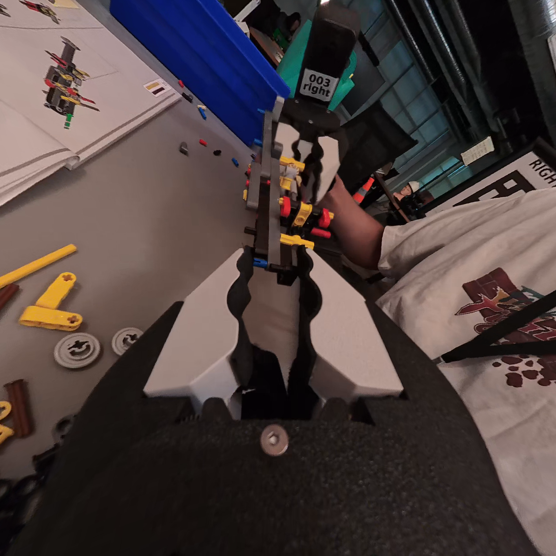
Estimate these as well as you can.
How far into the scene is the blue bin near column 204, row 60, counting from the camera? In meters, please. 0.370 m
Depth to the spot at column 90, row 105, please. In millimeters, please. 220 mm
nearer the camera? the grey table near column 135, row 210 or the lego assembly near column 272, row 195 the lego assembly
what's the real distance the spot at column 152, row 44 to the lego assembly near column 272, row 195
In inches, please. 16.6 in
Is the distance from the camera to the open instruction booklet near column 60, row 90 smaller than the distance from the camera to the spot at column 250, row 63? yes
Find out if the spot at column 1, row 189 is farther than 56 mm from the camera yes
